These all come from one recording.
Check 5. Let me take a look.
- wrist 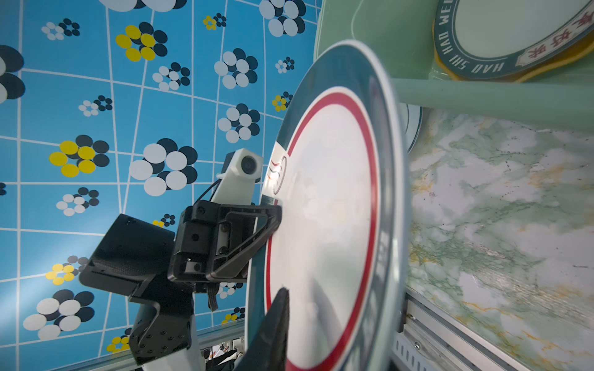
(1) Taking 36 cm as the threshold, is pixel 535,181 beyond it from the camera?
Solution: No
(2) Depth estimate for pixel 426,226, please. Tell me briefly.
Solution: About 32.4 cm.
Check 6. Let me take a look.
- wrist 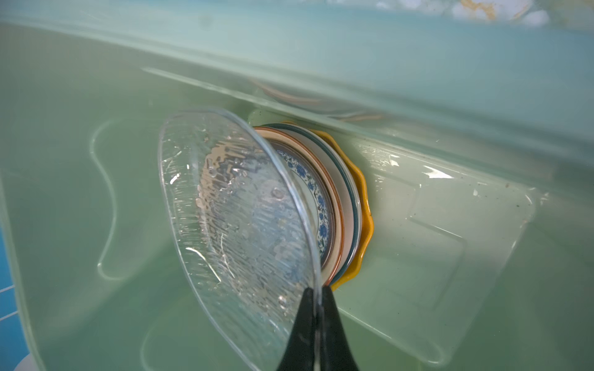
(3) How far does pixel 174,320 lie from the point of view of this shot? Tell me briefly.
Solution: Pixel 174,320 sits about 21.3 cm away.
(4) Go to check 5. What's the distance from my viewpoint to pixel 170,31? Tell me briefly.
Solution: It's roughly 50.9 cm from the lens.
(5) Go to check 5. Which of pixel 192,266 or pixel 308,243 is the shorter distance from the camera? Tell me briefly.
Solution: That would be pixel 308,243.
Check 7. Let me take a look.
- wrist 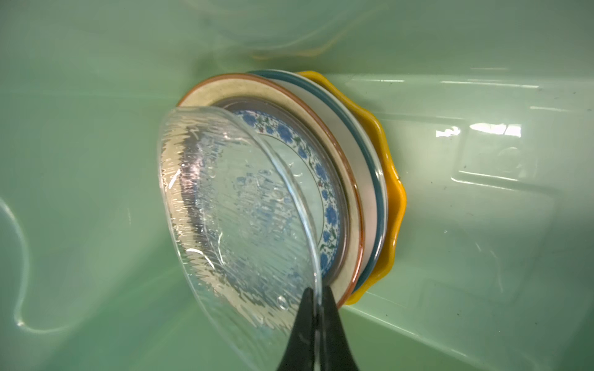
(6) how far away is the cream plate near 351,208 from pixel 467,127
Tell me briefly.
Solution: Close to 8.9 cm.
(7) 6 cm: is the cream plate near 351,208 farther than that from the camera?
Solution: Yes
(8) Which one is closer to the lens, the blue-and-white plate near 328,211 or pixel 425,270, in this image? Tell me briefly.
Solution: That would be the blue-and-white plate near 328,211.
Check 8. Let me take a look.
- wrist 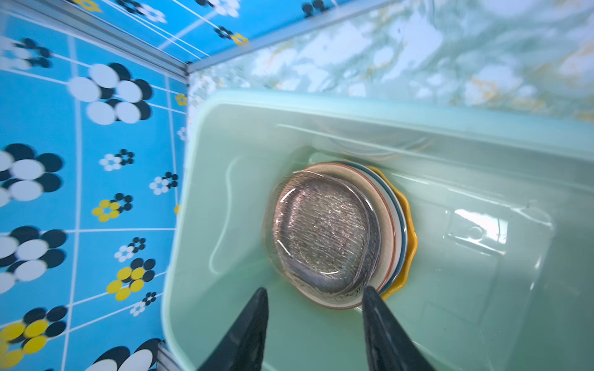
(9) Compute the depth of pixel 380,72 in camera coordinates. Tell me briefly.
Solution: Roughly 30.2 cm.
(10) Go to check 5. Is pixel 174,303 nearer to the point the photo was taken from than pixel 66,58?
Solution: Yes
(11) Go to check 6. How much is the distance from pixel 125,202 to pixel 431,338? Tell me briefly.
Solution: Estimated: 33.3 cm.
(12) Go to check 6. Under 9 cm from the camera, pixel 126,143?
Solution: No
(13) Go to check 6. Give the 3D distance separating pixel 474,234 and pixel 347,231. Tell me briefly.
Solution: Looks like 11.8 cm.
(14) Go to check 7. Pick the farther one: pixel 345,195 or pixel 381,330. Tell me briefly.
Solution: Pixel 381,330 sits farther back.
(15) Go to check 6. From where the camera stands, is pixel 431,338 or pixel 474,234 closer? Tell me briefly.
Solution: That would be pixel 474,234.
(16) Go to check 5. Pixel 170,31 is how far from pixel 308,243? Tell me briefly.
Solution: roughly 63.9 cm
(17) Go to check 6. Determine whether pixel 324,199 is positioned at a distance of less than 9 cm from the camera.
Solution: No
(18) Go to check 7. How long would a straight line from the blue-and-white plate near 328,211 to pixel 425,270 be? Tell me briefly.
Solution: Best guess: 9.8 cm.
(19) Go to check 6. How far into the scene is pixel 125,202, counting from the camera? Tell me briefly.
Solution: Looks like 18.9 cm.
